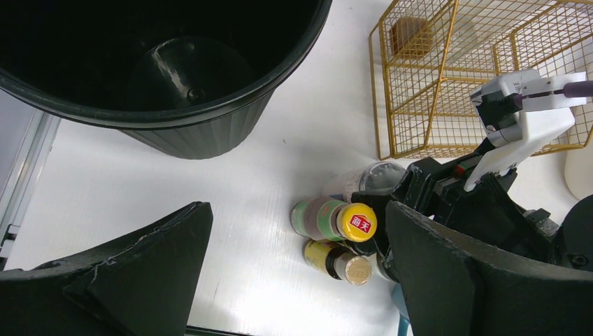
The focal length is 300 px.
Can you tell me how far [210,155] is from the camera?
395 mm

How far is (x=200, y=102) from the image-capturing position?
43.0cm

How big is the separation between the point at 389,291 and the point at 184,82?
1.403ft

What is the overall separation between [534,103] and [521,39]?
0.47 m

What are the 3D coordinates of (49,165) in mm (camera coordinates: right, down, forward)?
(-322, -8, 385)

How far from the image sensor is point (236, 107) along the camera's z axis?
178mm

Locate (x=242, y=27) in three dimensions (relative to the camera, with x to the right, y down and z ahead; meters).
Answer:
(-0.075, -0.185, 0.389)

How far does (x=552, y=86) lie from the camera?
0.575ft

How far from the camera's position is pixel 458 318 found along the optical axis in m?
0.08

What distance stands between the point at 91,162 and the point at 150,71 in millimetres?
145

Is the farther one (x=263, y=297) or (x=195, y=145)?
(x=263, y=297)

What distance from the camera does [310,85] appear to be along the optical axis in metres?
0.47

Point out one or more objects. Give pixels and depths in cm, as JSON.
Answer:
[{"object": "yellow-capped bottle", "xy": [356, 222], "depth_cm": 26.1}, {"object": "gold-capped bottle", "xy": [352, 269], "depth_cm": 29.1}]

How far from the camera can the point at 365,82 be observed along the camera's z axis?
493 mm

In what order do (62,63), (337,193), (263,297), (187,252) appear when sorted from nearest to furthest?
(187,252) < (62,63) < (337,193) < (263,297)

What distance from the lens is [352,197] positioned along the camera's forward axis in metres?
0.32

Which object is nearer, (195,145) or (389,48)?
(195,145)

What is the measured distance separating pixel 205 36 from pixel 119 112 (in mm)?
327
